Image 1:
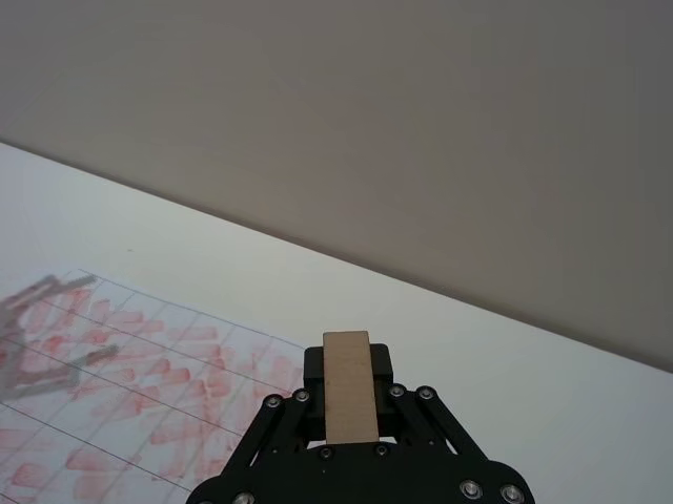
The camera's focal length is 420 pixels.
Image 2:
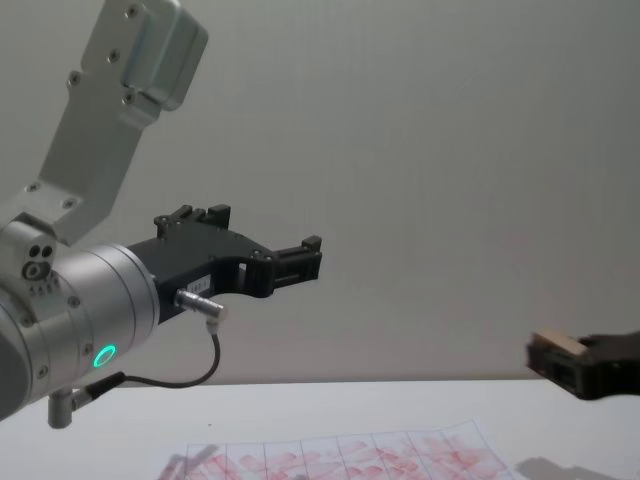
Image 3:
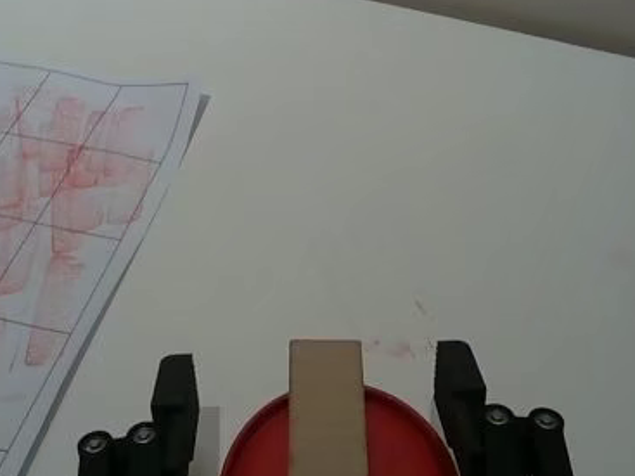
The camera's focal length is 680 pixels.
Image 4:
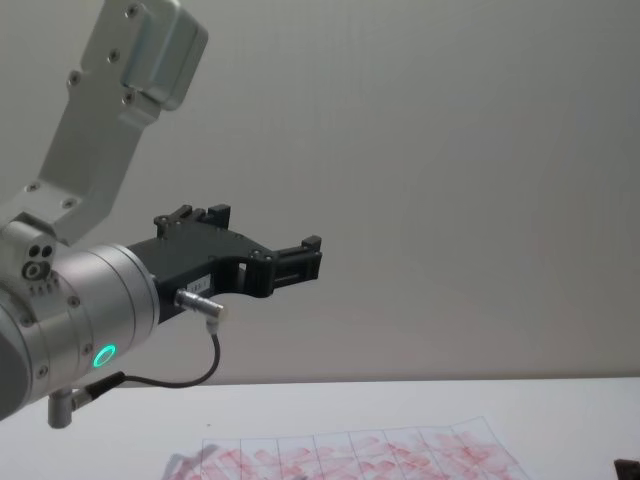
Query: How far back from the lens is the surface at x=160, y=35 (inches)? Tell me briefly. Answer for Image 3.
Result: Depth: 11.8 inches.
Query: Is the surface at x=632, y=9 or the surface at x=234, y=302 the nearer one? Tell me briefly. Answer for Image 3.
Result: The surface at x=234, y=302 is closest.
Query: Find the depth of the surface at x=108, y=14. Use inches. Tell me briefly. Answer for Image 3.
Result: That's 12.1 inches.
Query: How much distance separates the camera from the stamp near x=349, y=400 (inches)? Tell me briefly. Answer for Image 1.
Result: 5.6 inches, roughly.
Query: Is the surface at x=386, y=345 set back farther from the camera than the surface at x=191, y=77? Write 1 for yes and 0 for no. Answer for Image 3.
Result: 0
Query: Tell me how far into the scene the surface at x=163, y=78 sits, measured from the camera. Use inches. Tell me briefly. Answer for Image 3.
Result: The surface at x=163, y=78 sits about 11.2 inches away.
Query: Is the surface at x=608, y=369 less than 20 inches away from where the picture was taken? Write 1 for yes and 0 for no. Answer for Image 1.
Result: 1
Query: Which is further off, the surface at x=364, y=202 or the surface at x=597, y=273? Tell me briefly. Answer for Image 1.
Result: The surface at x=364, y=202 is deeper.
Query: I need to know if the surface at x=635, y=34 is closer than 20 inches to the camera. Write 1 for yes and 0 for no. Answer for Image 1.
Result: 1
